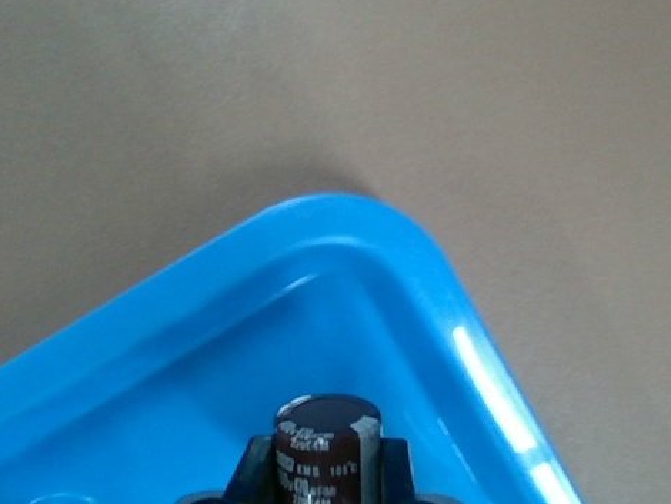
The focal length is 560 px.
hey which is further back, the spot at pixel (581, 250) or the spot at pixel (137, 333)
spot at pixel (581, 250)
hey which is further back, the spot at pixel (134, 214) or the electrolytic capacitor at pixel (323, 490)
spot at pixel (134, 214)
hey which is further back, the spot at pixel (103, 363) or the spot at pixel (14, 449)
spot at pixel (14, 449)
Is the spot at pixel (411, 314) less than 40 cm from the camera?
yes
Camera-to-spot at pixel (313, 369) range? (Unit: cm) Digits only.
17.5
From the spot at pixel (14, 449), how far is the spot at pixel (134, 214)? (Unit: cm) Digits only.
8.0
